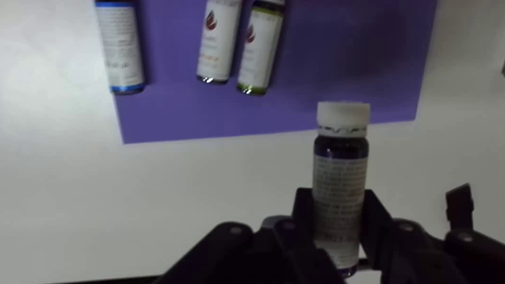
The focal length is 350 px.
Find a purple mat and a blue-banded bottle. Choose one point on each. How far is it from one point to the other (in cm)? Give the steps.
Purple mat: pixel (173, 114), depth ≈ 28.8 cm
Blue-banded bottle: pixel (120, 47), depth ≈ 23.7 cm
Difference across the image ≈ 4.3 cm
Depth difference = 28.8 - 23.7 = 5.1 cm
Total distance = √(difference across the image² + depth difference²) = √(4.3² + 5.1²) = 6.7 cm
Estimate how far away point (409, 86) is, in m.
0.314
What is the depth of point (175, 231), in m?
0.339
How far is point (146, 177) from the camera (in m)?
0.309
